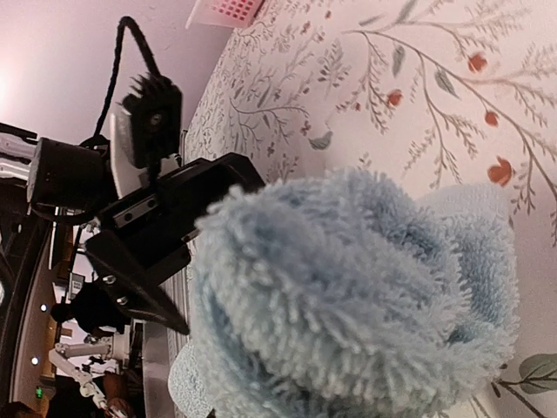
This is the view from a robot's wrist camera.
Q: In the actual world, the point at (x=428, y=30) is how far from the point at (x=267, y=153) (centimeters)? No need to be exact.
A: 18 cm
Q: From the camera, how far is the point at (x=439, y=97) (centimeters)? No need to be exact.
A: 12 cm
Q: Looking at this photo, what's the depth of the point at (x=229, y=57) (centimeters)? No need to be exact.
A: 53 cm
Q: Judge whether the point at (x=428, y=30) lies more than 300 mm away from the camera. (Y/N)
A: N
